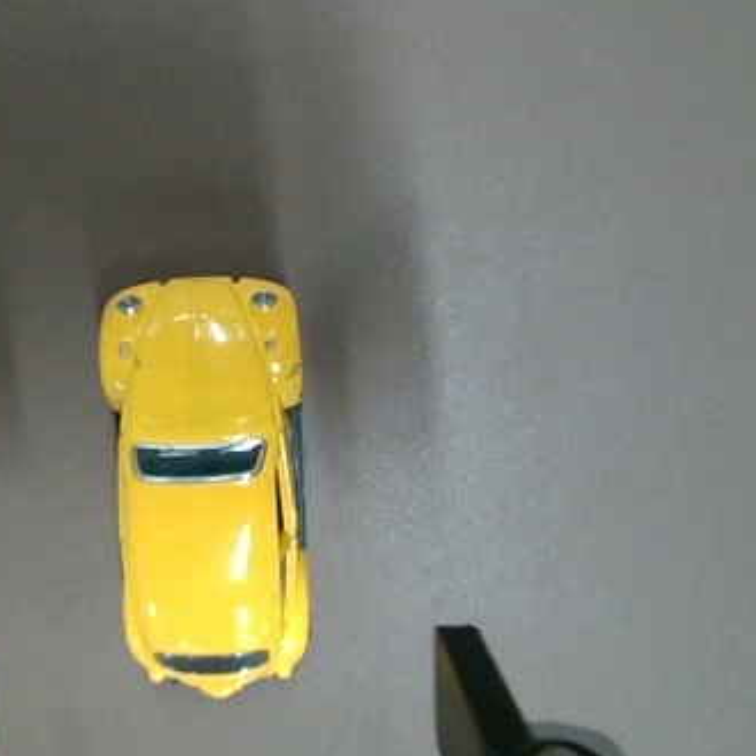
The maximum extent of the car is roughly 0.093 m.
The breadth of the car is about 0.039 m.
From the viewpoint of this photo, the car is 0.183 m away.
